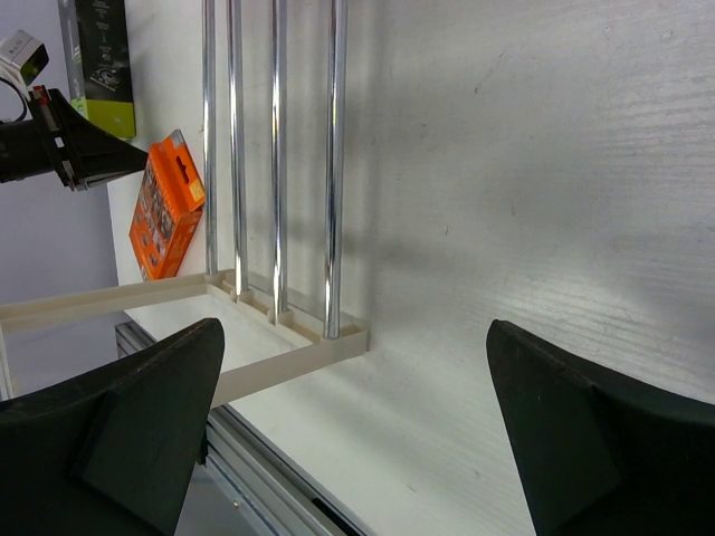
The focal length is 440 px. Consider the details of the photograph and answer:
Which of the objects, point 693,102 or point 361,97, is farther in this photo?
point 361,97

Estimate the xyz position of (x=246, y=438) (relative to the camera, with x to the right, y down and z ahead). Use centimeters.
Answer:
(-11.9, 18.8, 47.9)

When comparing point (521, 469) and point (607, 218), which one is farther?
point (607, 218)

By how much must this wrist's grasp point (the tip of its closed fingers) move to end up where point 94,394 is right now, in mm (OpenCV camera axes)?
(-46, 5, -68)

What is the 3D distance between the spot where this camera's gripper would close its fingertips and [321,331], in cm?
15.6

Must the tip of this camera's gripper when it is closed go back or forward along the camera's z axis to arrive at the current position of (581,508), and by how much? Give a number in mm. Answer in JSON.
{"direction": "back", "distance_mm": 62}

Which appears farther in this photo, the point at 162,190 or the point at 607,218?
the point at 162,190

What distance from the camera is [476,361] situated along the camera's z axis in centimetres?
22.2

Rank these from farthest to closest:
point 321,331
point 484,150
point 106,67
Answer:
point 106,67, point 321,331, point 484,150

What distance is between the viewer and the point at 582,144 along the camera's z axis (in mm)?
170

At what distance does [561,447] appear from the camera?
3.76 inches

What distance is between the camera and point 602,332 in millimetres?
174

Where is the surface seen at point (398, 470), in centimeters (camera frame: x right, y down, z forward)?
(2.8, 13.0, 27.9)

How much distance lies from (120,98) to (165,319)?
293 mm

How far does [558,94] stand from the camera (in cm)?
17.4

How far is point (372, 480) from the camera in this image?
301 millimetres

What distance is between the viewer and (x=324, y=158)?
0.290 metres

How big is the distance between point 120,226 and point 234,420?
15.43 inches

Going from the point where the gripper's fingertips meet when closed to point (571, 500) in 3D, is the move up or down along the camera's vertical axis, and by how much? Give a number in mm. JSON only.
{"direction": "down", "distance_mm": 30}

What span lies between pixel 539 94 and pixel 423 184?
0.232 ft

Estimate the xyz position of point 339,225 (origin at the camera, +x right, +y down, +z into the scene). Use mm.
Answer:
(-9, -24, 253)

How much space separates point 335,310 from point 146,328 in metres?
0.519

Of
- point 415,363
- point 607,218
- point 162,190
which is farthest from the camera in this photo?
point 162,190

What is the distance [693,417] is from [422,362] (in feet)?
0.612

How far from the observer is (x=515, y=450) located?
123 mm

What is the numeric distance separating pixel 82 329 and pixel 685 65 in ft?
2.954

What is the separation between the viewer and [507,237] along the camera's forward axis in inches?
7.85
